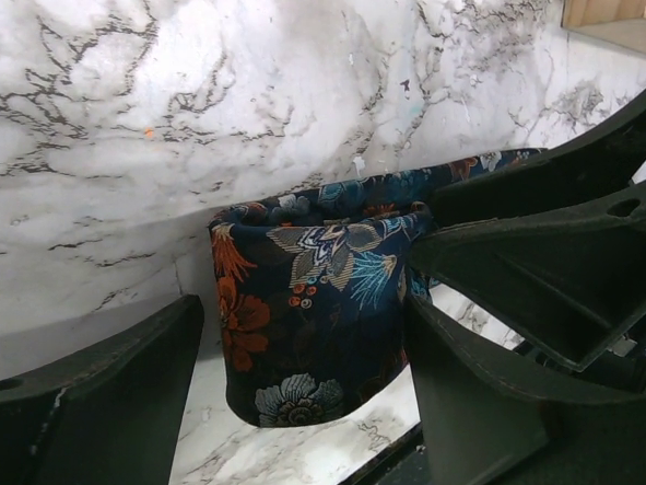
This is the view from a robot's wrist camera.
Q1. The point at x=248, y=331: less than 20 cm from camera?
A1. yes

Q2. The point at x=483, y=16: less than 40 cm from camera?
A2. yes

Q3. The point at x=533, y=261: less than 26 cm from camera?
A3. yes

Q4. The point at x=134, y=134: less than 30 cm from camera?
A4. yes

